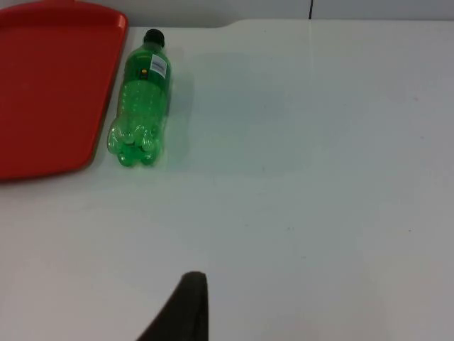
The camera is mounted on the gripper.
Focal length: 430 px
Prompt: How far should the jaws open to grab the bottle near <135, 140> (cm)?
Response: 5.8 cm.

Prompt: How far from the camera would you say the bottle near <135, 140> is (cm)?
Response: 48.7 cm.

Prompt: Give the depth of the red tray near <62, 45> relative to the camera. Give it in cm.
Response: 68.0 cm.

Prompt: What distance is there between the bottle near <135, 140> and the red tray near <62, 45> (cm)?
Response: 29.7 cm.

